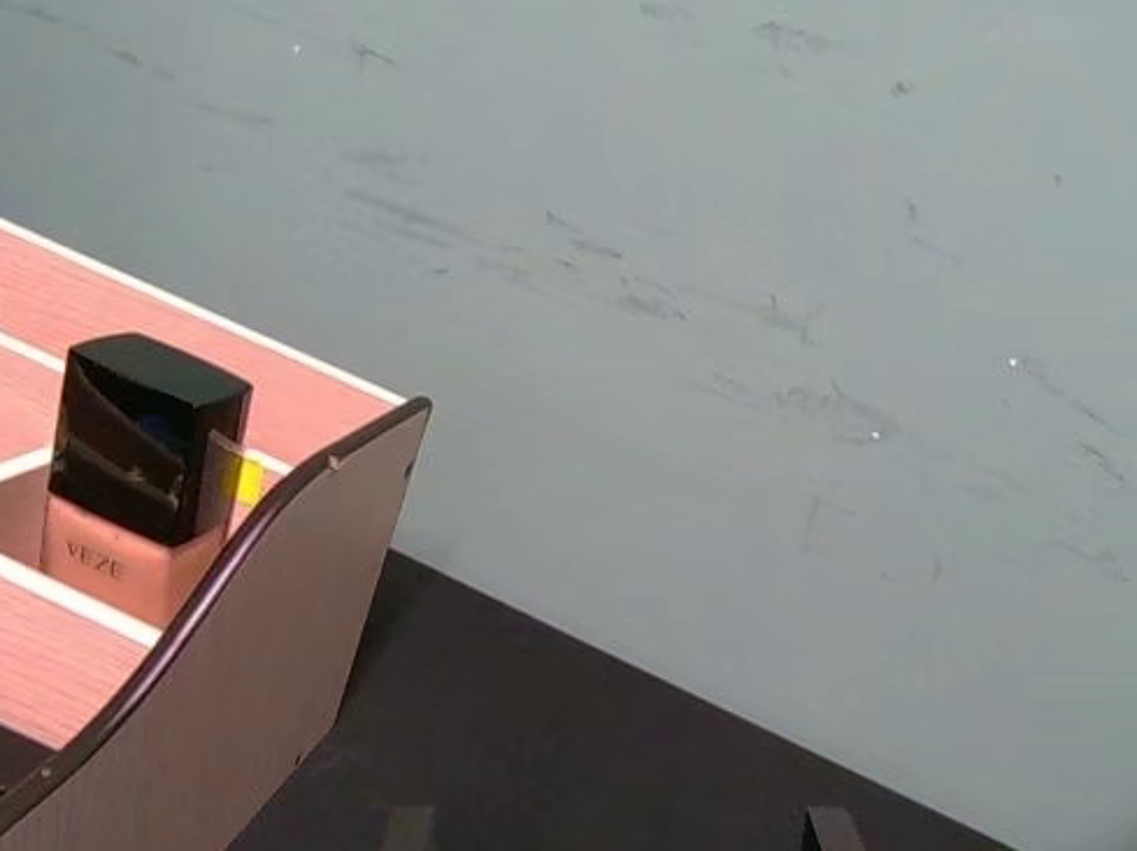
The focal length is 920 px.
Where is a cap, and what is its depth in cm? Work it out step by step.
Pixel: (147, 452)
Endpoints: (134, 530), (163, 344)
Apparent size = √((163 - 134)² + (530 - 344)²) = 188 px
True size ≈ 4.8 cm
Depth = focal length × true size / apparent size = 920 × 4.8 / 188 = 23.5 cm
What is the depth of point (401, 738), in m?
0.36
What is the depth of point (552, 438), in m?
0.46
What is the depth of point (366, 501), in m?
0.27
